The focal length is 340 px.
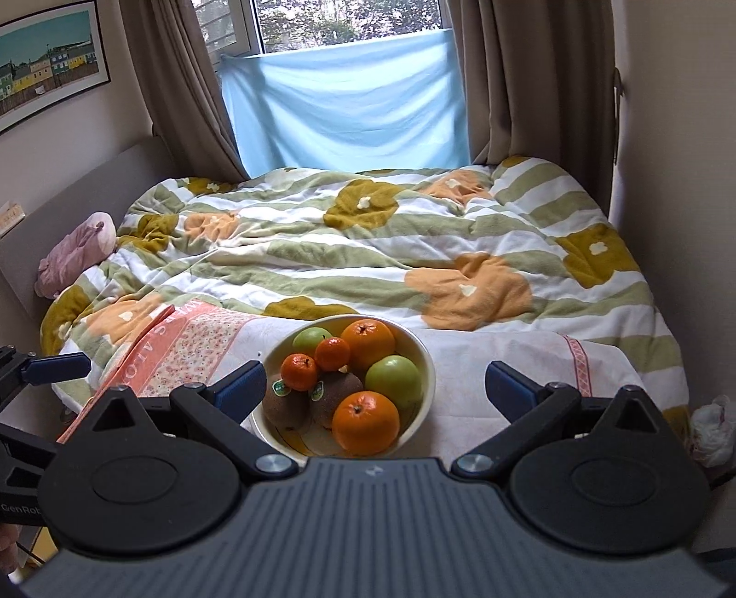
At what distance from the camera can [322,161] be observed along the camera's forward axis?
5.216 ft

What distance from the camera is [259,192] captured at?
136.0 centimetres

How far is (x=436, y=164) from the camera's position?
4.842 feet

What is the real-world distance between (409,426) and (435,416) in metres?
0.047

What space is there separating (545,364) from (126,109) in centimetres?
198.5

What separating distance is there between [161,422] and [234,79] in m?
1.816

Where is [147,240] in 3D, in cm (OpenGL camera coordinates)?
(-83.5, 15.6, -107.7)

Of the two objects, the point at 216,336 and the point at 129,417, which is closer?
the point at 129,417

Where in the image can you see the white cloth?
(483, 364)

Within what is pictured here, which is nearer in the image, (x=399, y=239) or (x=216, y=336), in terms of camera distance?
(x=216, y=336)

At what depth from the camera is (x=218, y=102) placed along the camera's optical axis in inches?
54.49

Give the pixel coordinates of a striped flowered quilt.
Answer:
(368, 239)

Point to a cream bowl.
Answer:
[426, 364]

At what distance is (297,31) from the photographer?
1.253m

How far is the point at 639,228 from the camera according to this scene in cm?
91.5

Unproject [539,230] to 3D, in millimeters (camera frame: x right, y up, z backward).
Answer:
(483, 151, -898)

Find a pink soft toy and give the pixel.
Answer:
(76, 253)

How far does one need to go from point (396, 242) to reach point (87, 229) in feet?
3.663

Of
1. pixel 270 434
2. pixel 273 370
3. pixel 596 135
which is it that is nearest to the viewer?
pixel 270 434

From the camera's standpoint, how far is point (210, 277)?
98.0 centimetres

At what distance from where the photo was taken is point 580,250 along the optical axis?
0.764 m
